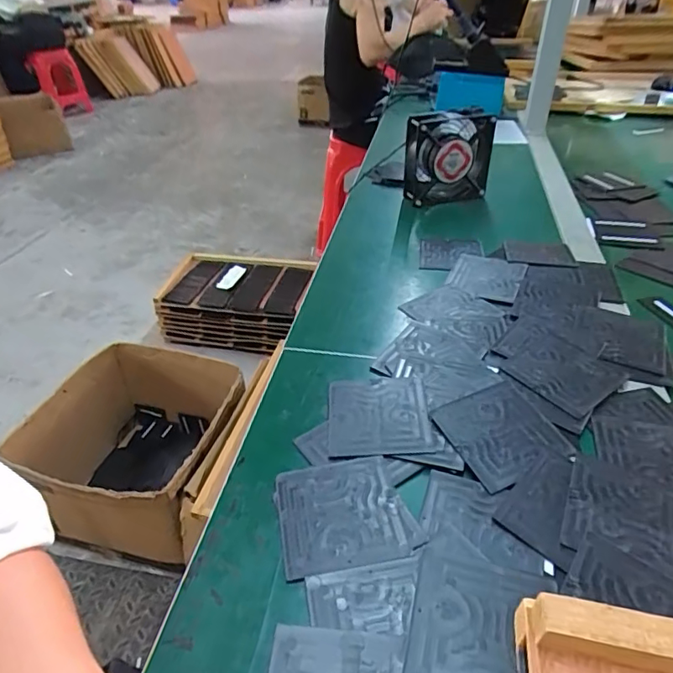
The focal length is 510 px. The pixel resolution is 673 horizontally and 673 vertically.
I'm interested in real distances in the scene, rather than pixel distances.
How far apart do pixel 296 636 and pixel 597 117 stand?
130.8 centimetres

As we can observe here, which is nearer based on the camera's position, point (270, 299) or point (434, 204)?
point (434, 204)

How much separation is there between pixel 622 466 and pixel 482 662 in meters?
0.181

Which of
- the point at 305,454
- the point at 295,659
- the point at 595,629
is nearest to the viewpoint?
the point at 595,629

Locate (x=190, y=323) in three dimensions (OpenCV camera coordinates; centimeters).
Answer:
(-44.9, -4.0, 158.5)

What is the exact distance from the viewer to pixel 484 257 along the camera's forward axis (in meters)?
0.624

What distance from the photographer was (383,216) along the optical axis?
2.530 ft

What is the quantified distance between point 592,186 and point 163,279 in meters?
1.578

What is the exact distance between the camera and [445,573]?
12.08 inches

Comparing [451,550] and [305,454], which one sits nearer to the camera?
[451,550]

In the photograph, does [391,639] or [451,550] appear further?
[451,550]

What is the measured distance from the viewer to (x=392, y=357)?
1.565 ft

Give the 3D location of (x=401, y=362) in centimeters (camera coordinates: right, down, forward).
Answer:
(5.9, 2.3, 46.5)

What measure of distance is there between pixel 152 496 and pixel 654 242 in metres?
0.862

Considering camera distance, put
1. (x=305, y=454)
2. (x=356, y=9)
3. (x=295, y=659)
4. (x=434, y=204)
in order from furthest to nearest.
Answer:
(x=356, y=9)
(x=434, y=204)
(x=305, y=454)
(x=295, y=659)

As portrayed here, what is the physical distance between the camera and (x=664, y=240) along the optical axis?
687 millimetres

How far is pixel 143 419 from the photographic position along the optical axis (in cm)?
131.3

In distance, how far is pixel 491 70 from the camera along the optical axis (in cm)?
109.9

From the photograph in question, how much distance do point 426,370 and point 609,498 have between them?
0.561ft

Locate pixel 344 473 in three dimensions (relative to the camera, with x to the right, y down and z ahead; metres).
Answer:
(0.006, 0.100, 0.374)

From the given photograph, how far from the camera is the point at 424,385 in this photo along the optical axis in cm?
43.5

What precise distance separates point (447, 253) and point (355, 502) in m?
0.381

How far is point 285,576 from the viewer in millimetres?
317
